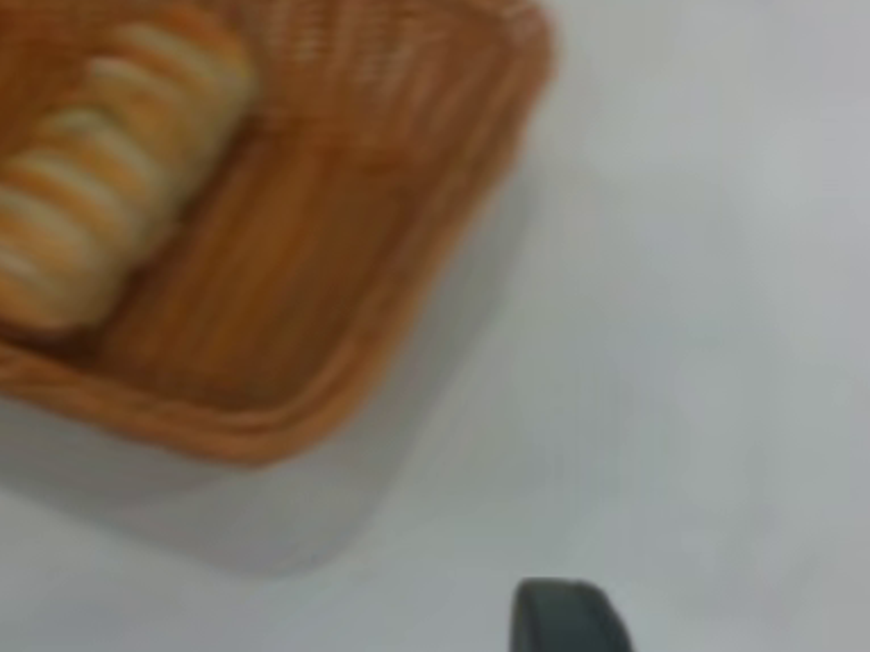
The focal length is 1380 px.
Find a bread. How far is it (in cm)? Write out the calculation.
Location: (98, 176)
Endpoints: (34, 125), (171, 231)
Size in the image = √((171 - 34)² + (231 - 125)²) = 173 px
Physical size ≈ 6.0 cm
Depth = focal length · physical size / size in the image = 1380 · 6.0 / 173 = 47.9 cm
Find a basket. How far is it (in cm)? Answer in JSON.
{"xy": [428, 119], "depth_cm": 50.2}
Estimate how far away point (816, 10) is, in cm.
56.2
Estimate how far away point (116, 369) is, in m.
0.49
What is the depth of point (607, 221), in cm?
52.1
